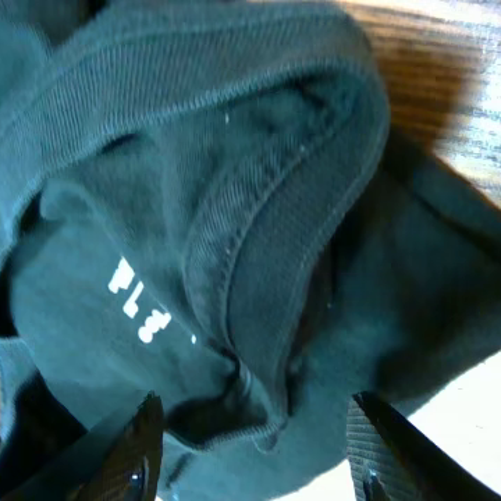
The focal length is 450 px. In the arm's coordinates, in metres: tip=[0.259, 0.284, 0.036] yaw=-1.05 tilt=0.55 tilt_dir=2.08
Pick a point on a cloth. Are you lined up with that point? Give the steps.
Cloth: at (379, 285)
Going straight down, the gripper lands at: (295, 364)
Error right in the picture ≈ 0.015 m
Error up in the picture ≈ 0.022 m
Picture right, in the arm's axes = (cos(yaw), sin(yaw)) = (cos(-1.05), sin(-1.05)) = (0.498, -0.867)
Picture up, in the arm's axes = (-sin(yaw), cos(yaw)) = (0.867, 0.498)
Move = error right × picture right + error up × picture up = 0.015 × (0.498, -0.867) + 0.022 × (0.867, 0.498) = (0.027, -0.002) m
Goal = tip + move = (0.259, 0.284) + (0.027, -0.002) = (0.286, 0.282) m
Length of the move = √(0.027² + (-0.002)²) = 0.027 m
Lined up (within 0.02 m)? 0.027 ≥ 0.02, so no
